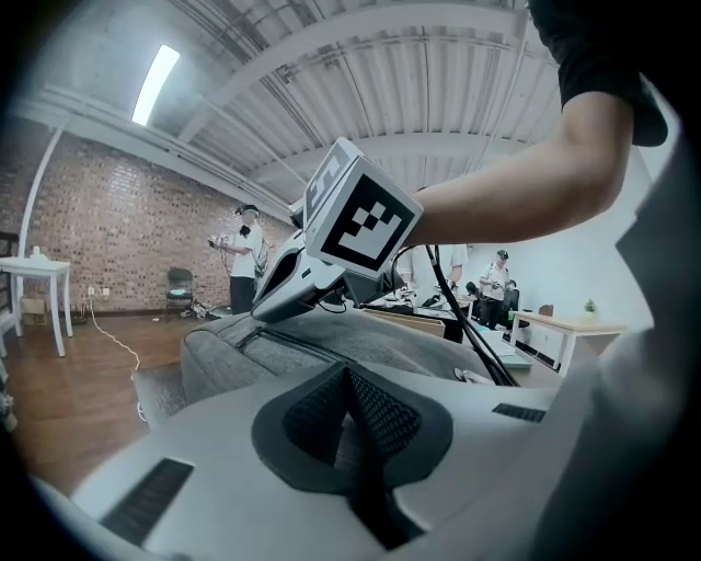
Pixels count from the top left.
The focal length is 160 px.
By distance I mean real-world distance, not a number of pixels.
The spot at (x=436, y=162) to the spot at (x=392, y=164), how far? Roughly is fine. 78 cm
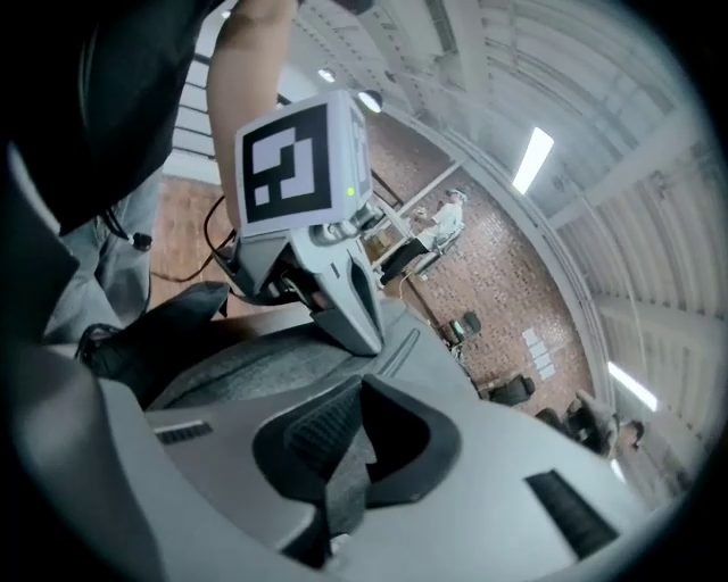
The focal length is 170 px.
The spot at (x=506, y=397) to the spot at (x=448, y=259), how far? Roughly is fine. 272 cm
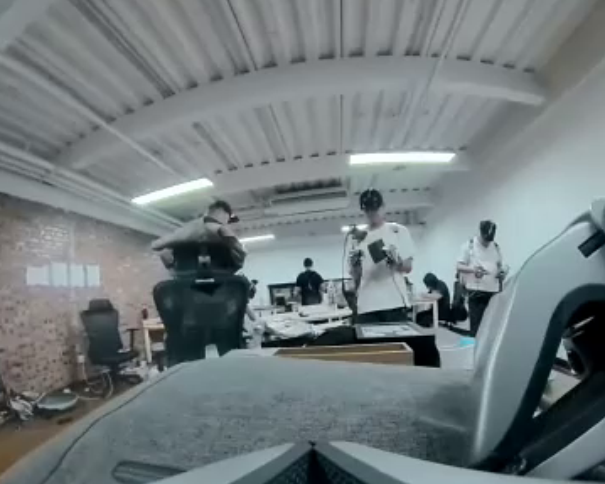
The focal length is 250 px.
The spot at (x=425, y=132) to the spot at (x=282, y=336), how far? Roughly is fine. 386 cm
